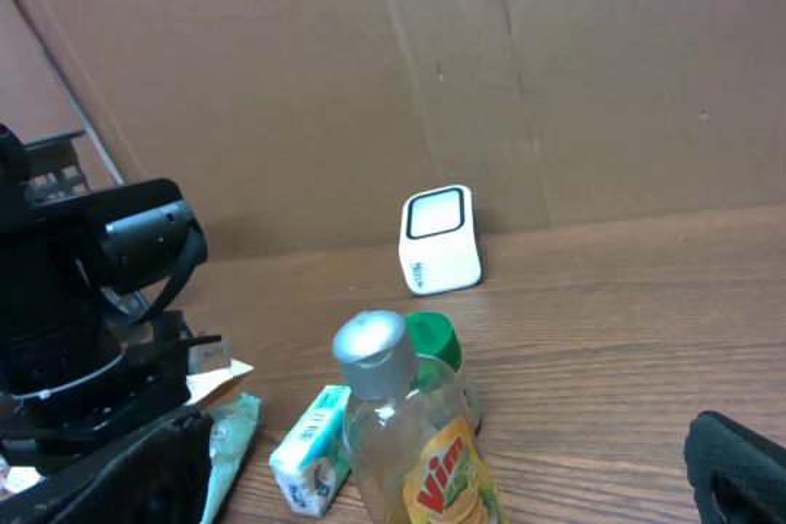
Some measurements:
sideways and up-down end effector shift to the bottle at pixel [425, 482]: Left by 1.6 centimetres and down by 9.6 centimetres.
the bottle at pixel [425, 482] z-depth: 19.8 centimetres.
